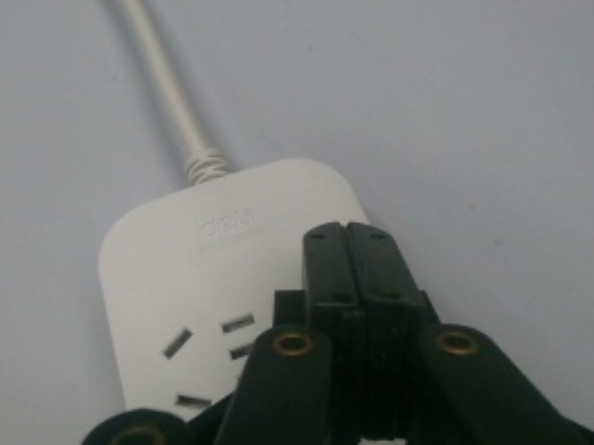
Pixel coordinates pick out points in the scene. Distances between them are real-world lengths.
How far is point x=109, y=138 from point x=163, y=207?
64 mm
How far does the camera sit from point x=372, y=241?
93 mm
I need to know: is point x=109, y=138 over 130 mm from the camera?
yes
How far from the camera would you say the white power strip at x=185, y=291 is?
116 mm
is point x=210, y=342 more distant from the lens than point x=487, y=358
yes
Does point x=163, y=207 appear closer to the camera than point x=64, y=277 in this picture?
yes
